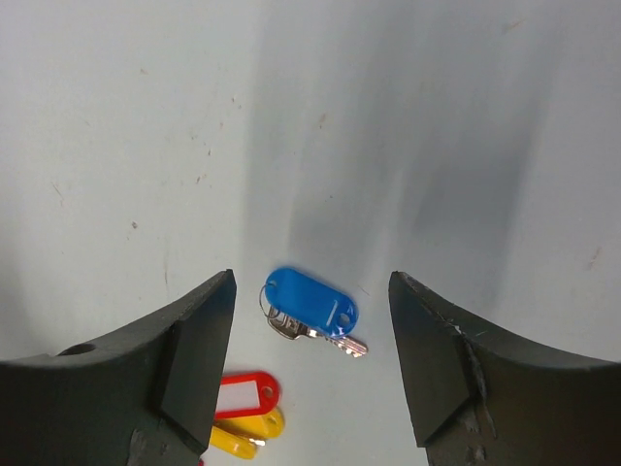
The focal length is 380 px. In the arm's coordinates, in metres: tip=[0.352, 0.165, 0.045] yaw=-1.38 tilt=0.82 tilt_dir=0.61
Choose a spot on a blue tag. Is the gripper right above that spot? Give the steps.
Blue tag: at (313, 303)
Spot straight below the gripper: (339, 262)
Offset right in the image ≈ -0.011 m
Offset up in the image ≈ -0.020 m
Image right, in the arm's axes = (cos(yaw), sin(yaw)) = (cos(-1.38), sin(-1.38)) = (0.190, -0.982)
Image up, in the arm's axes = (-sin(yaw), cos(yaw)) = (0.982, 0.190)
Move = offset right × image right + offset up × image up = -0.011 × (0.190, -0.982) + (-0.020) × (0.982, 0.190) = (-0.022, 0.007) m
Goal = tip + move = (0.352, 0.165) + (-0.022, 0.007) = (0.330, 0.172) m
Length of the move = √((-0.022)² + 0.007²) = 0.023 m
Lined up (within 0.02 m)? 0.023 ≥ 0.02, so no
